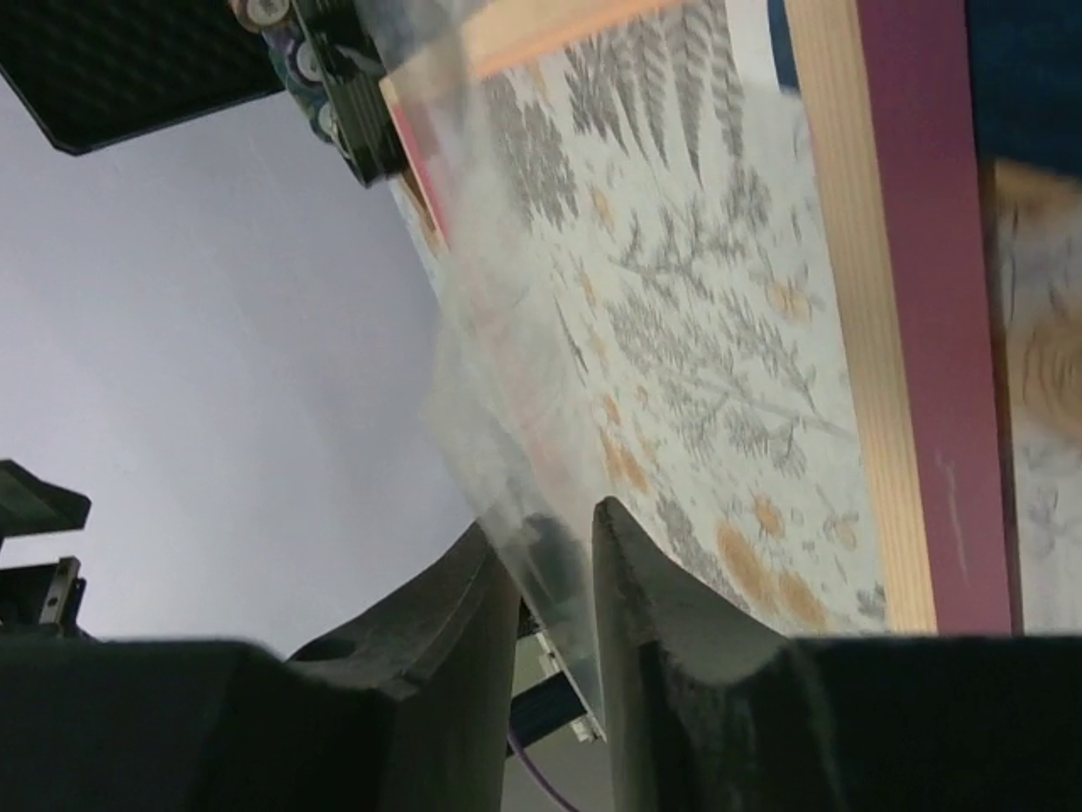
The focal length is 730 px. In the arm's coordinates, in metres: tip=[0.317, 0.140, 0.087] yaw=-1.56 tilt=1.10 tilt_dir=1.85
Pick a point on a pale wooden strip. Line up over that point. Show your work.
Pale wooden strip: pixel (888, 452)
Going straight down, the gripper lands at: (883, 338)
Offset right in the picture ≈ 0.024 m
Offset up in the picture ≈ 0.010 m, ignoring height (the point only appears below the landing spot because of the viewpoint)
Picture right, in the arm's axes = (cos(yaw), sin(yaw)) = (cos(-1.56), sin(-1.56)) = (0.011, -1.000)
Picture up, in the arm's axes = (-sin(yaw), cos(yaw)) = (1.000, 0.011)
Move = offset right * picture right + offset up * picture up = 0.024 * (0.011, -1.000) + 0.010 * (1.000, 0.011) = (0.010, -0.024) m
Target = tip + move = (0.317, 0.140) + (0.010, -0.024) = (0.327, 0.116) m
Distance to move = sqrt(0.010^2 + (-0.024)^2) = 0.026 m
Lined up to begin with (within 0.02 m)? 0.026 >= 0.02, so no
